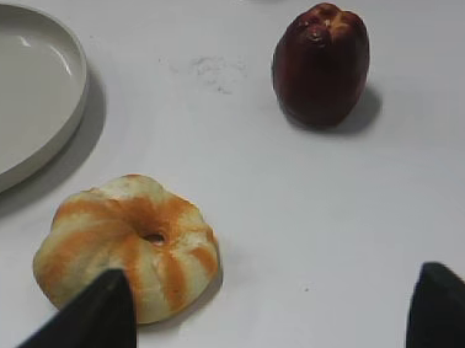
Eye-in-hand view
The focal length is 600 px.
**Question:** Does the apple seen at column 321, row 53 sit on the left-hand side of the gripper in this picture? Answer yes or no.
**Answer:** no

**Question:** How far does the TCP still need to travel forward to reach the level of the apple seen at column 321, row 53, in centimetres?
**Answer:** about 30.5 centimetres

